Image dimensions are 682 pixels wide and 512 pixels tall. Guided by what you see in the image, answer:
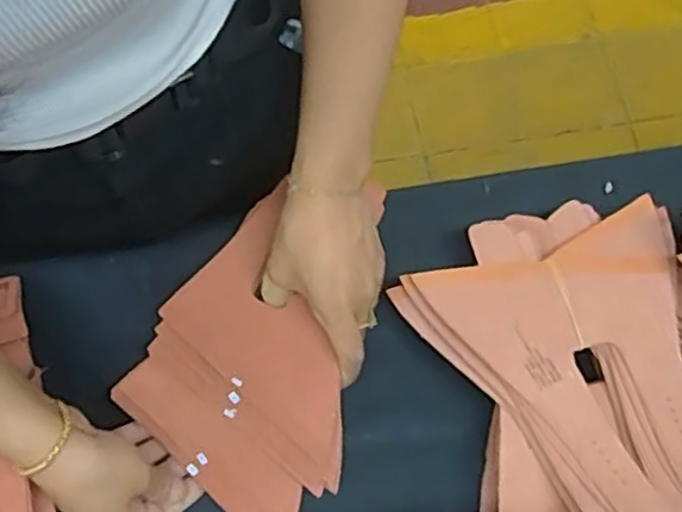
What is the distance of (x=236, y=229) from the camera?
56.5 centimetres

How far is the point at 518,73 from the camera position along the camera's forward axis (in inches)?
60.91

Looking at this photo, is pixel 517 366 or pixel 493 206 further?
pixel 493 206

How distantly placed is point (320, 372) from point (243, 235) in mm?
125

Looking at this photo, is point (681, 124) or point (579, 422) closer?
point (579, 422)

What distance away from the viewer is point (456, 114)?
1.49 metres

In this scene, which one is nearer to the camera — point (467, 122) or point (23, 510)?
point (23, 510)

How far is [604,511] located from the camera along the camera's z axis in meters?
0.45

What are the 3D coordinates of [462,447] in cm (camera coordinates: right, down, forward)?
(8.4, 13.5, 52.0)

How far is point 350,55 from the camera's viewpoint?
1.409 feet

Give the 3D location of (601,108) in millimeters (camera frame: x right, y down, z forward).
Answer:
(499, -282, 1501)

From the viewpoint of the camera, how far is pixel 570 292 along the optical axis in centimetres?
50.3

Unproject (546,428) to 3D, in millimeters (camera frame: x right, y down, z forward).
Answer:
(129, 109, 474)

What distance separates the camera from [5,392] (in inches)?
15.03

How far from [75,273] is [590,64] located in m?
1.28

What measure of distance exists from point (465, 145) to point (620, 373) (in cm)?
100.1

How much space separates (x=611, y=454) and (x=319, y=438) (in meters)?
0.18

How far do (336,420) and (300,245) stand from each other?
0.12m

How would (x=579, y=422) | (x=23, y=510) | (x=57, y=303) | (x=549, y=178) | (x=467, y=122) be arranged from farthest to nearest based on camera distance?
(x=467, y=122), (x=549, y=178), (x=57, y=303), (x=579, y=422), (x=23, y=510)

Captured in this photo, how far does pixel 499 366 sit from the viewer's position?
49.2 cm

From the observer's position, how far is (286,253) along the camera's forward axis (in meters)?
0.48

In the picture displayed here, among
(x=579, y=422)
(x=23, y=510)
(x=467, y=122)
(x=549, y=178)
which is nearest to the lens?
(x=23, y=510)

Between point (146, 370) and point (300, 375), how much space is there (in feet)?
0.36
